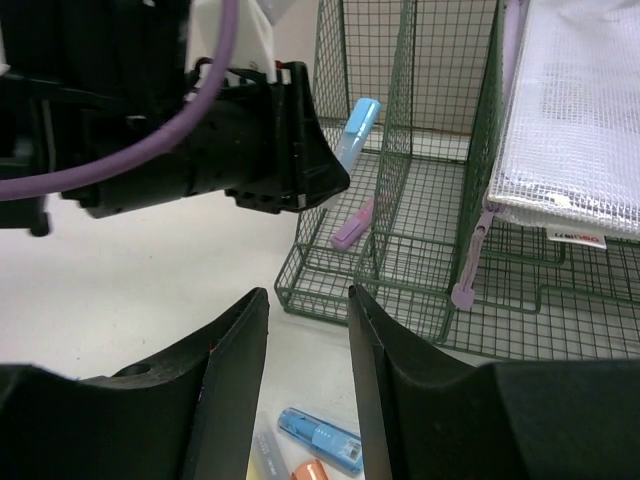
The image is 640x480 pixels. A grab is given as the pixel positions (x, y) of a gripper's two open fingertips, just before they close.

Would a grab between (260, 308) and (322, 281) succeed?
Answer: No

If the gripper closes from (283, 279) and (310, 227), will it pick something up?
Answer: Yes

